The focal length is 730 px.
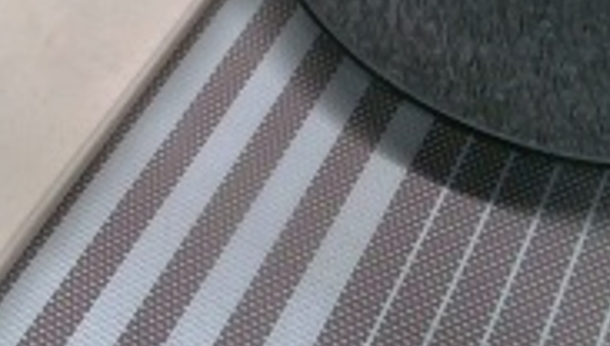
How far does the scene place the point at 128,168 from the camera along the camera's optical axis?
21.6 cm

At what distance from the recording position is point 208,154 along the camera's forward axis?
8.64 inches

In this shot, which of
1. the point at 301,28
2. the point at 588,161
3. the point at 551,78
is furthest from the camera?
the point at 301,28

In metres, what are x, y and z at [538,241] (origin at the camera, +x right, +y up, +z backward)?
(0.064, -0.019, -0.213)

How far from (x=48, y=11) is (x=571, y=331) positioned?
0.19 m

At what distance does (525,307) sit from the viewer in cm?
20.5

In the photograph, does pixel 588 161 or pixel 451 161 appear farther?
pixel 451 161

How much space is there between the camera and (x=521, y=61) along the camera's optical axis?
0.22m

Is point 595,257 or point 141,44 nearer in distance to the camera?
point 595,257

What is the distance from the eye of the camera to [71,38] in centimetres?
23.5

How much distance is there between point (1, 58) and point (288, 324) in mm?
128

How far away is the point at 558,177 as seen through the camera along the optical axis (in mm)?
222

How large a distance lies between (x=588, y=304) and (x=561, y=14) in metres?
0.09

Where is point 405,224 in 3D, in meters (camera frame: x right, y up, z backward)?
(0.028, -0.014, -0.213)

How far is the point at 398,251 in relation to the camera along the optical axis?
0.21 meters

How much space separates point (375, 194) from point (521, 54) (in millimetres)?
62

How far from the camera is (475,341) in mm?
201

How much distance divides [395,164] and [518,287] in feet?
0.16

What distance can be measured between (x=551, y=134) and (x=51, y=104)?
0.15 metres

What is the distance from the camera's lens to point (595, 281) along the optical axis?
21.0cm

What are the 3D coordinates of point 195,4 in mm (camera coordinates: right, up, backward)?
(-36, 55, -230)

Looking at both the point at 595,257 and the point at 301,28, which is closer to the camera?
the point at 595,257

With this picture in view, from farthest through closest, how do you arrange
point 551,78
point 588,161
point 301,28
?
point 301,28 → point 551,78 → point 588,161
